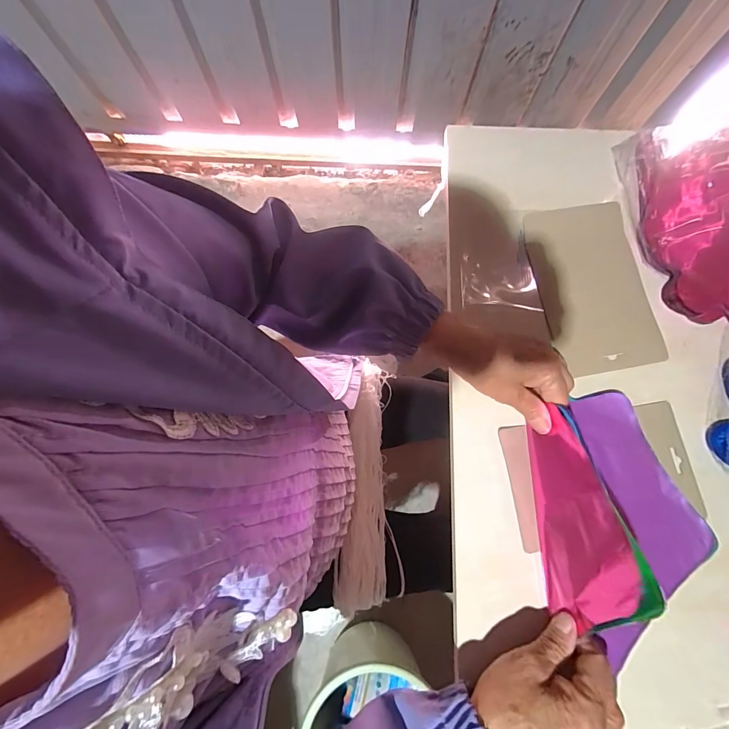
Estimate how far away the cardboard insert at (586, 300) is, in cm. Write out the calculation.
Edge pixels: (564, 208), (616, 371)
Actual span ≈ 18.5 cm
Span in the image = √((616 − 564)² + (371 − 208)²) = 171 px
Focal length ≈ 360 px
Distance from the camera = focal length × actual span ÷ span in the image = 360 × 18.5 ÷ 171 = 38.9 cm
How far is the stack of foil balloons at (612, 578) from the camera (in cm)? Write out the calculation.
Edge pixels: (527, 428), (650, 620)
Actual span ≈ 19.6 cm
Span in the image = √((650 − 527)² + (620 − 428)²) = 228 px
Distance from the camera = focal length × actual span ÷ span in the image = 360 × 19.6 ÷ 228 = 30.9 cm
